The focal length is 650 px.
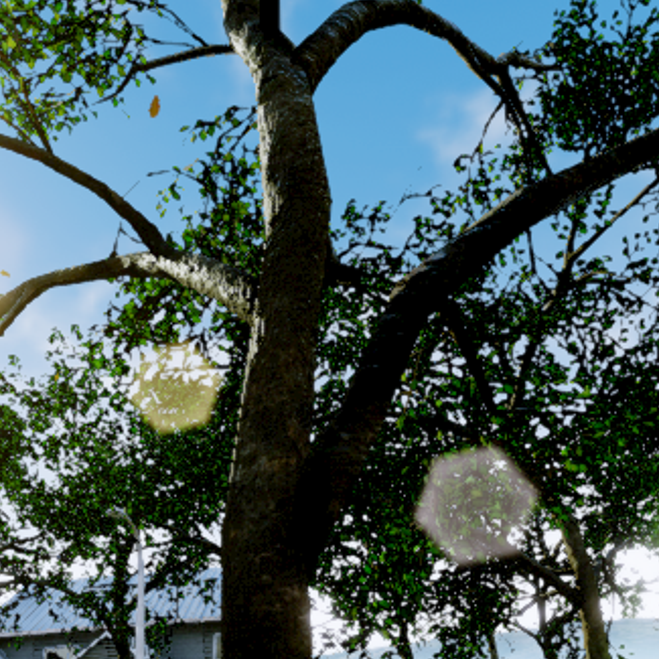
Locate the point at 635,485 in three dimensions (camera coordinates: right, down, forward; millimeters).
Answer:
(4054, 2143, 8555)

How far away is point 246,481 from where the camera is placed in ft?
9.38

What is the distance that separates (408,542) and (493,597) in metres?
7.10

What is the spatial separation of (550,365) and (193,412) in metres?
4.43

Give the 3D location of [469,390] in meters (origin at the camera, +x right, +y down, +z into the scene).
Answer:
(1.20, 0.58, 5.65)

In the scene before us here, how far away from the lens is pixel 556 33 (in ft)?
33.4

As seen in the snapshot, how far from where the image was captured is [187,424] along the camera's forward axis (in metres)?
8.45

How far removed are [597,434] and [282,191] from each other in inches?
166

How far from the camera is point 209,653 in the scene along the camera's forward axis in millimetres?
30070

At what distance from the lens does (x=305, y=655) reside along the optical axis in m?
2.56

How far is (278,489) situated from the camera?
2.84m

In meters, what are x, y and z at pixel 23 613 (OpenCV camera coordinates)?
(-16.81, 15.62, 32.71)

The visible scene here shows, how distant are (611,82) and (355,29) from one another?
6381 mm

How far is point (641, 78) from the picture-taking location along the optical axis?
400 inches

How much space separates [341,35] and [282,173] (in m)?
1.81

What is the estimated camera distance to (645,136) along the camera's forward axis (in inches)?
154

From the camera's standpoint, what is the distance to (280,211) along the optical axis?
11.7 ft

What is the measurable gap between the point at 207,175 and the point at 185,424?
3110 mm
